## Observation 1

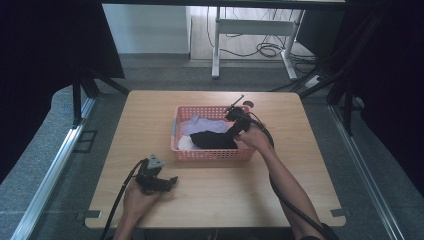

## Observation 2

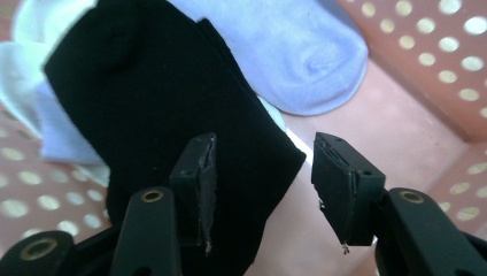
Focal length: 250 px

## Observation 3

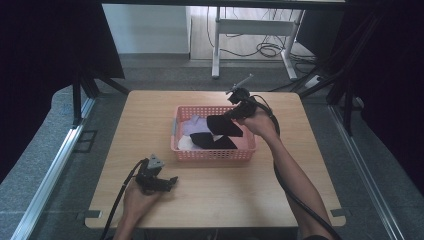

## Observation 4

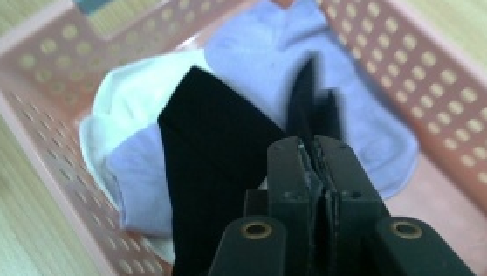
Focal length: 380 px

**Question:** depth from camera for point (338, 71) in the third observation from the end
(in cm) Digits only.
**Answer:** 16.0

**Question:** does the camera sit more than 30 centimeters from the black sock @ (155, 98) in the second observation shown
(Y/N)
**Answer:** N

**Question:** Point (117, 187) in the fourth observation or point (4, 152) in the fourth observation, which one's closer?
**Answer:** point (117, 187) in the fourth observation

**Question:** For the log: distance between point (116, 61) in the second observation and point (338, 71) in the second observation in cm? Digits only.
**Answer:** 13.6

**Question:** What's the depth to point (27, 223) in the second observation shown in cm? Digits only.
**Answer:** 9.7

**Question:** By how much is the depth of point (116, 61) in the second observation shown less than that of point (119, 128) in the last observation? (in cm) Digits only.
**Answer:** 13.3

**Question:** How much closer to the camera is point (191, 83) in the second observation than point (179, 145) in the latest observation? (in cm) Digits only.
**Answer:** 10.3

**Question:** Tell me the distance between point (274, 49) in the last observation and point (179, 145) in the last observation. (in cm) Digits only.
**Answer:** 10.4

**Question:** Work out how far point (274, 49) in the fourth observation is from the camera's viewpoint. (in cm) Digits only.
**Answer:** 28.9

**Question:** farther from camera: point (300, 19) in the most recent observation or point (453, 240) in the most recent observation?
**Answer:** point (300, 19) in the most recent observation

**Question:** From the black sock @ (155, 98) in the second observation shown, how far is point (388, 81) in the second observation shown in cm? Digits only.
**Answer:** 14.9

